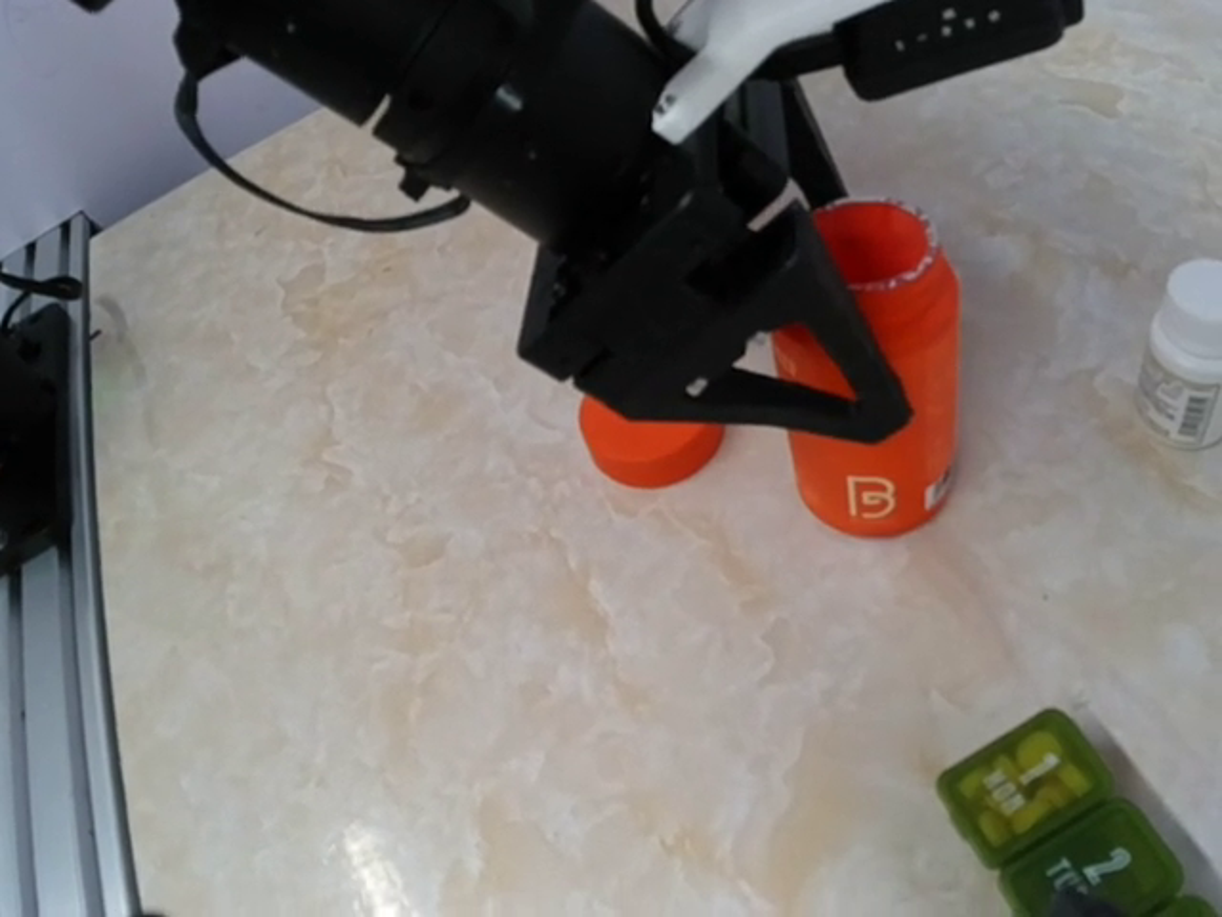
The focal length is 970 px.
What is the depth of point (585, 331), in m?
0.216
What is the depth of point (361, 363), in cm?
43.8
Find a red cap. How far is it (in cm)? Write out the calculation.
Pixel: (652, 440)
Edges: (583, 436), (708, 464)
Apparent size = √((708 − 583)² + (464 − 436)²) = 128 px
Real size ≈ 4.6 cm
Depth = focal length × real size / apparent size = 970 × 4.6 / 128 = 34.9 cm
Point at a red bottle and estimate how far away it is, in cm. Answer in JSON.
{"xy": [875, 474], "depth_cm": 28.1}
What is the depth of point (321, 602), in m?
0.359
